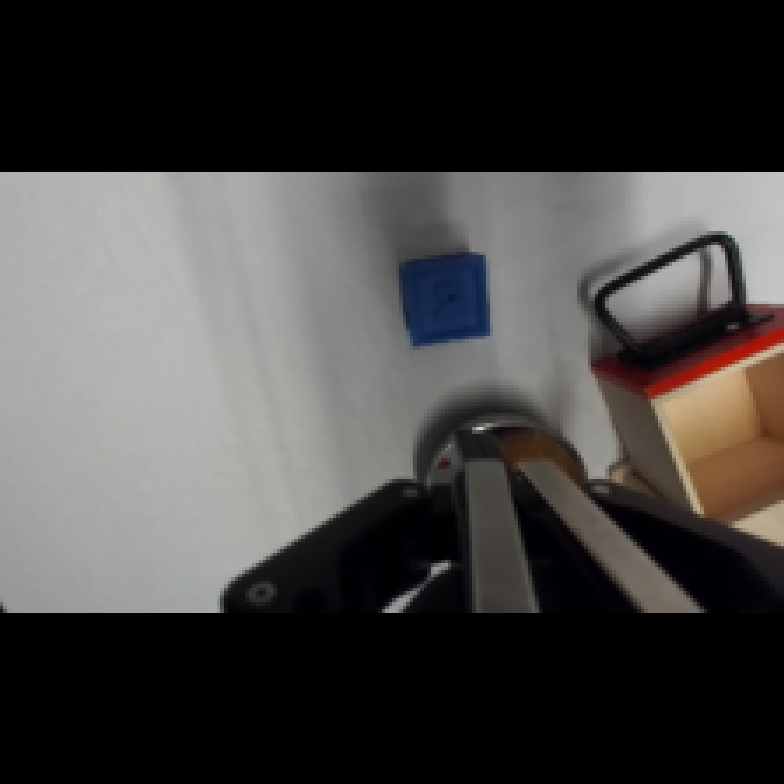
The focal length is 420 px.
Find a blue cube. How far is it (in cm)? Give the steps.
Position in the image: (446, 299)
Edge pixels: (404, 304), (487, 296)
Size in the image = sqrt((487 - 404)^2 + (304 - 296)^2) = 83 px
True size ≈ 5.7 cm
Depth = focal length * true size / size in the image = 420 * 5.7 / 83 = 28.8 cm
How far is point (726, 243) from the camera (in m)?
0.294
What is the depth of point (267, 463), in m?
0.376
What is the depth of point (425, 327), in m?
0.292
